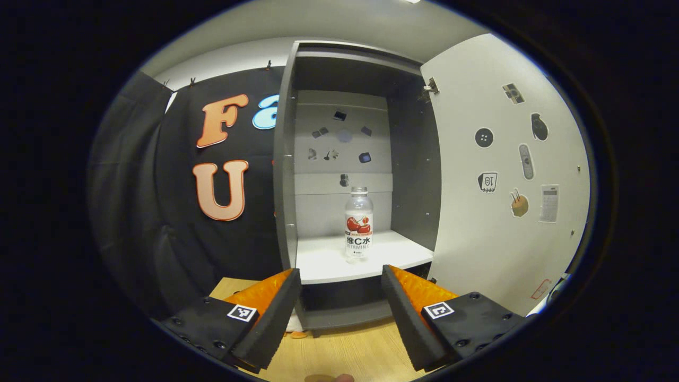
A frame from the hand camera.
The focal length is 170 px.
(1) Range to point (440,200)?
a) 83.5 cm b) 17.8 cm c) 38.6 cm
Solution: c
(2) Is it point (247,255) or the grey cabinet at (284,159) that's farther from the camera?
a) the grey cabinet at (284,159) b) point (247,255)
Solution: b
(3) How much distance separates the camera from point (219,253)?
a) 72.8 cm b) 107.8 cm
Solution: a
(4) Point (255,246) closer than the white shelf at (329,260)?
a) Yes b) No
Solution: b
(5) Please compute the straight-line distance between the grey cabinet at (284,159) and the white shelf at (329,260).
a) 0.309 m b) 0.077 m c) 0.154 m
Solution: a
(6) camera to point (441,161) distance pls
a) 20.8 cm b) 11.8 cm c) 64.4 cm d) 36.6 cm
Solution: d
